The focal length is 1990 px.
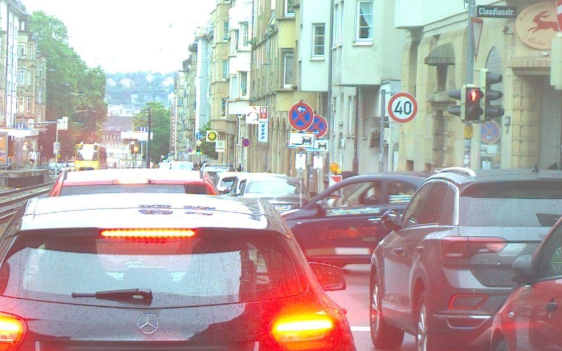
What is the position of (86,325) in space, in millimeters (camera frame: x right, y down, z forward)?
(-741, 569, 7564)

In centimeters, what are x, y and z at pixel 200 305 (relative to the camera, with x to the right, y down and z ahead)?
(-31, 50, 762)

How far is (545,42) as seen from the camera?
3526cm

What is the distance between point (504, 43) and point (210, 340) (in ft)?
105

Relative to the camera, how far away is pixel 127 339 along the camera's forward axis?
759 centimetres

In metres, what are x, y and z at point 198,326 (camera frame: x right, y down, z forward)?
(-0.32, 0.57, 7.58)

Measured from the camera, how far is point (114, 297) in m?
7.55

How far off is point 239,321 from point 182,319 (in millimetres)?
218

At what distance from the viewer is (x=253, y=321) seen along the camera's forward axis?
759cm

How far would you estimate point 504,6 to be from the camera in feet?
129

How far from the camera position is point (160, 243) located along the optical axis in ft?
25.6

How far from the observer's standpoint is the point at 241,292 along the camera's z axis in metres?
7.66

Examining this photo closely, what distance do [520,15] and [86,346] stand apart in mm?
25523

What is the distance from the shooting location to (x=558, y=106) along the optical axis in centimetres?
3574

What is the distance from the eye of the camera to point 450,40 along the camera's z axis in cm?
4683
